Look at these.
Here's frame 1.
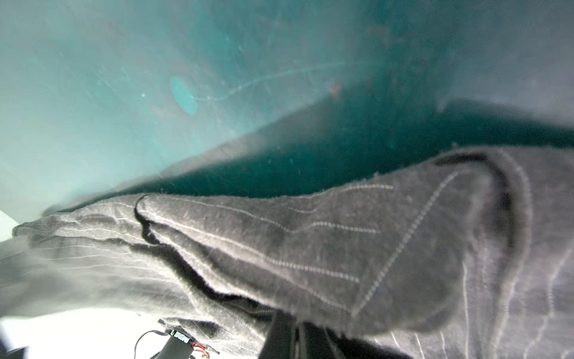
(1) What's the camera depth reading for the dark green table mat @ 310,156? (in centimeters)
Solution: 8.3
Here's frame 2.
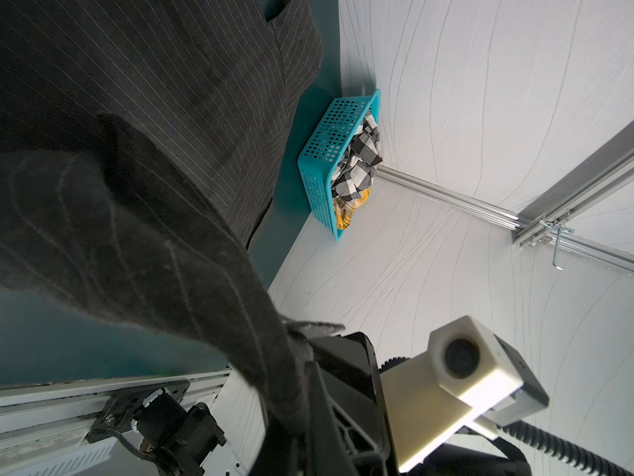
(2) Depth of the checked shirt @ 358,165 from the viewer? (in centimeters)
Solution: 63.0
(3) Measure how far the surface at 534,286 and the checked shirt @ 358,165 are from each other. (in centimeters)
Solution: 55.6
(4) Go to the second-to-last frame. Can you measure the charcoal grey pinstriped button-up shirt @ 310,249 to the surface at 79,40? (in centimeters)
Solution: 13.7
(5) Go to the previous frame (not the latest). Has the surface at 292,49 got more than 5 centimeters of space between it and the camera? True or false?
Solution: True.
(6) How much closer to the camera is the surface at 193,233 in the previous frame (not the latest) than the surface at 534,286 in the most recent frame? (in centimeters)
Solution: 62.5
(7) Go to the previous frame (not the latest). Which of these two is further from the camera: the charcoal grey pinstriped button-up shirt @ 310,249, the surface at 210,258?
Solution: surface at 210,258
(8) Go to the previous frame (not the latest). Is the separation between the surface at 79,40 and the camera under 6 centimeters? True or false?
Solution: False.
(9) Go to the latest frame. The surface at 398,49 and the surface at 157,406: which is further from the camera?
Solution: surface at 398,49
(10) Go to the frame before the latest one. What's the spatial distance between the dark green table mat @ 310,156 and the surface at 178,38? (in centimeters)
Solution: 6.6
